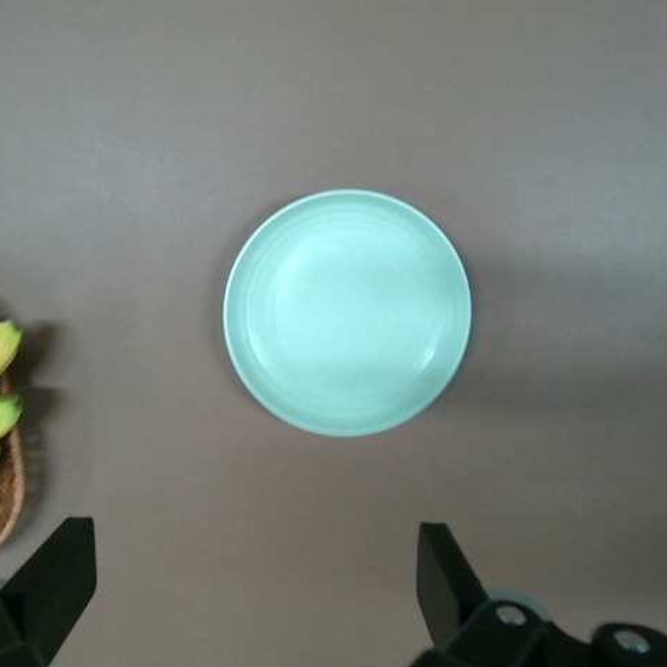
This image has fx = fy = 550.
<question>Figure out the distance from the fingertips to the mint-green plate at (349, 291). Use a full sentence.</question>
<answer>The gap between the jaw tips and the mint-green plate at (349, 291) is about 31.6 cm.</answer>
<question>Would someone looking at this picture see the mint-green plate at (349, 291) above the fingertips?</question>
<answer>Yes.</answer>
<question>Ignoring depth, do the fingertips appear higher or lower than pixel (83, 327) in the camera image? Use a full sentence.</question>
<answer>In the camera image, the fingertips appear lower than pixel (83, 327).</answer>
